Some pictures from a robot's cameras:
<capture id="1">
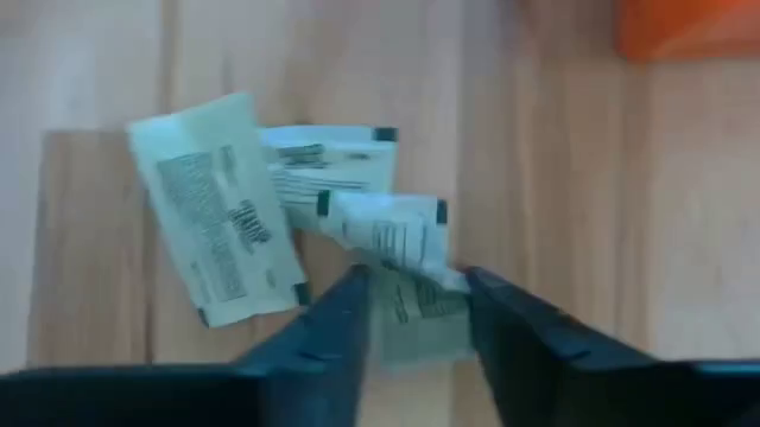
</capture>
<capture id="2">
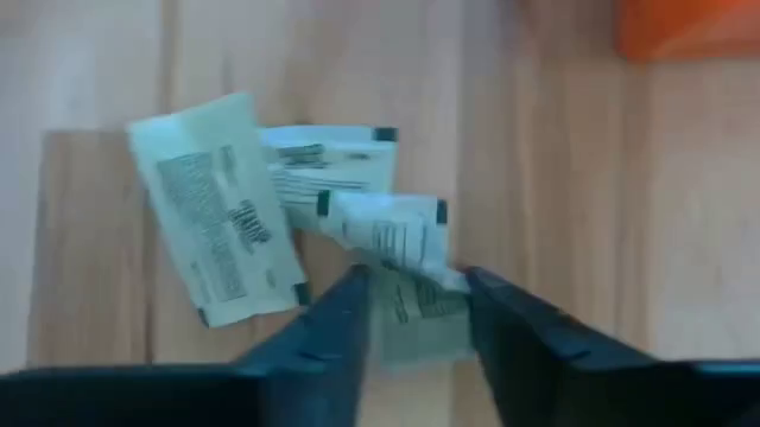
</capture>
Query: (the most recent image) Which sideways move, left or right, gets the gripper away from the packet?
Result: Right.
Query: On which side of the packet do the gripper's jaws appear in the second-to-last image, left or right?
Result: Right.
